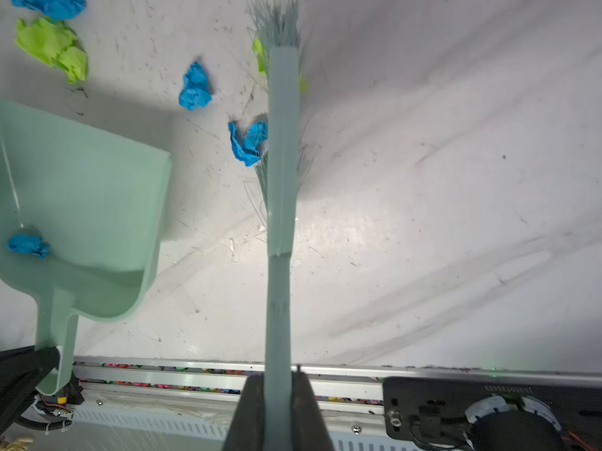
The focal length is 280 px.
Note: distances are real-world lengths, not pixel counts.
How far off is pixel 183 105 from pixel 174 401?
0.34 meters

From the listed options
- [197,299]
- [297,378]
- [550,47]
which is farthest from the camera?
[197,299]

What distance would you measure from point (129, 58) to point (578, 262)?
34.0 cm

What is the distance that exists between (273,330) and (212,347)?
0.806 feet

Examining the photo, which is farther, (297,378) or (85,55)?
(85,55)

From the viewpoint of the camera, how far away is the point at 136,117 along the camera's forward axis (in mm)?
212

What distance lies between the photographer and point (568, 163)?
0.19m

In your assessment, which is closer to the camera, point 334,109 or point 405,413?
point 334,109

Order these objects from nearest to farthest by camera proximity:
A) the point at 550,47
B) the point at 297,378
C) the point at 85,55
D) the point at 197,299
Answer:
1. the point at 297,378
2. the point at 550,47
3. the point at 85,55
4. the point at 197,299

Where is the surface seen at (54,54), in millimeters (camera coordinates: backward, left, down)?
(-185, 174, -114)

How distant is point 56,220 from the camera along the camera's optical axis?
0.711 ft

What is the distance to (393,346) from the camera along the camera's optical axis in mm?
260

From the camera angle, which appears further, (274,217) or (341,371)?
(341,371)

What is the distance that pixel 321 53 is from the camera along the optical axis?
18.0 centimetres

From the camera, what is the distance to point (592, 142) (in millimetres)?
181

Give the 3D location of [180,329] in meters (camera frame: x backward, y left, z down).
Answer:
(-0.295, 0.131, 0.105)

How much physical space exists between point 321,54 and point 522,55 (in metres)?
0.11

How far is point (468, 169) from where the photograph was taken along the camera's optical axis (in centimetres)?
19.6

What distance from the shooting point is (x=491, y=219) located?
20.6 cm

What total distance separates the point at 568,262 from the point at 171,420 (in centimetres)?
44.7

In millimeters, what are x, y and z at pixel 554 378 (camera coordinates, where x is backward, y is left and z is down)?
(-248, -202, 115)

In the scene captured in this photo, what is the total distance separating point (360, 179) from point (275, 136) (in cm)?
12.4

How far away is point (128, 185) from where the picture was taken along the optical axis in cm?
20.1
